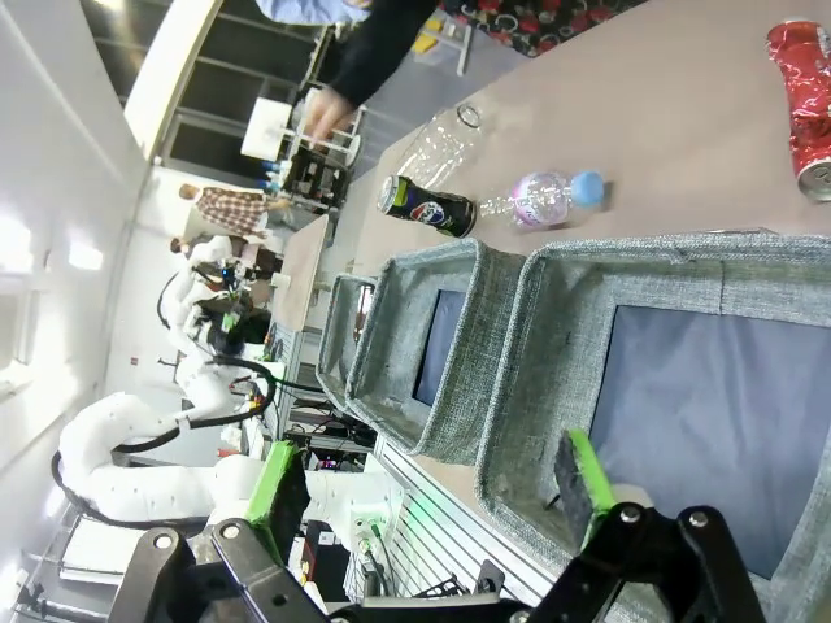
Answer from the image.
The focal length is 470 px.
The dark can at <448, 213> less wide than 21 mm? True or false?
False
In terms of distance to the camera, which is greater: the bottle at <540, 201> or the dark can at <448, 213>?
The dark can
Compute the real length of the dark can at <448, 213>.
138 mm
